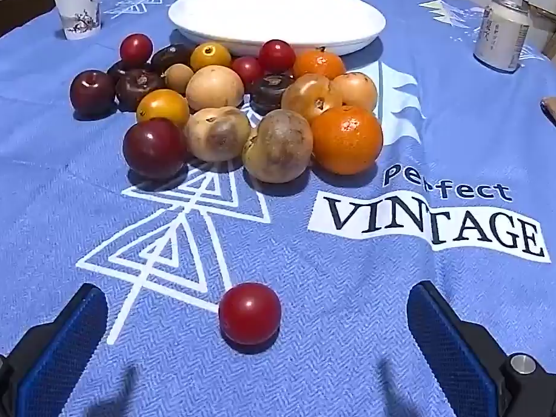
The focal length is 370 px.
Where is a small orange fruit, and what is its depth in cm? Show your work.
Pixel: (348, 137)
Edge pixels: (345, 105), (350, 175)
Span in the image = √((350 - 345)² + (175 - 105)²) = 70 px
Real span ≈ 4.3 cm
Depth = focal length × real span / span in the image = 370 × 4.3 / 70 = 22.7 cm
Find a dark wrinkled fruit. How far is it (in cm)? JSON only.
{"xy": [136, 83], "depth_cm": 28.9}
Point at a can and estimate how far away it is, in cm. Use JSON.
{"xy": [503, 31], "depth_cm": 36.3}
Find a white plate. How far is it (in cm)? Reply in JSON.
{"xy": [241, 17], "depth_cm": 44.7}
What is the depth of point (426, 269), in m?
0.173
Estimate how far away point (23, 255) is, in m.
0.177
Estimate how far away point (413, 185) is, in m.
0.215
